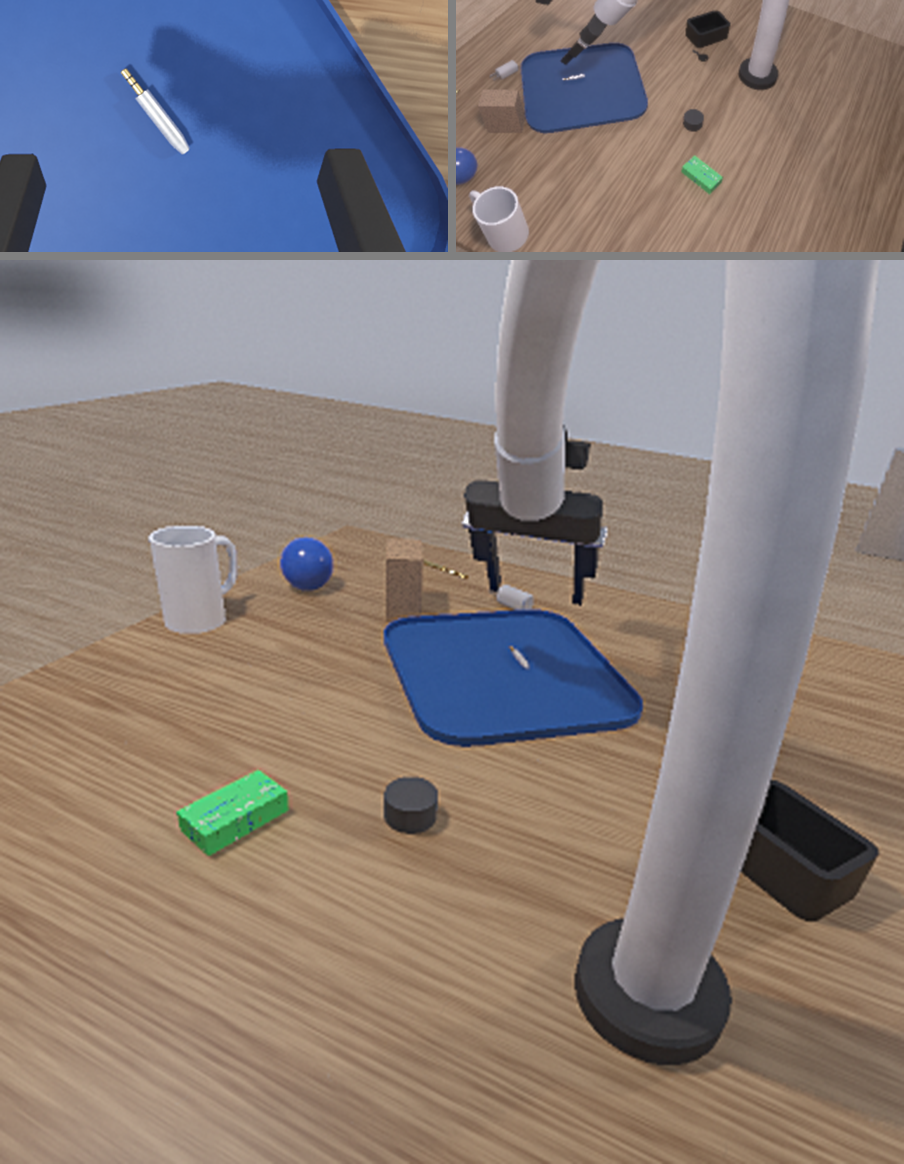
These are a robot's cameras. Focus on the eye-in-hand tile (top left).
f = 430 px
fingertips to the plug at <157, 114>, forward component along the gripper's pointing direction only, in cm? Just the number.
6.3
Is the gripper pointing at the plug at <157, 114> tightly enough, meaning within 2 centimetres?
no
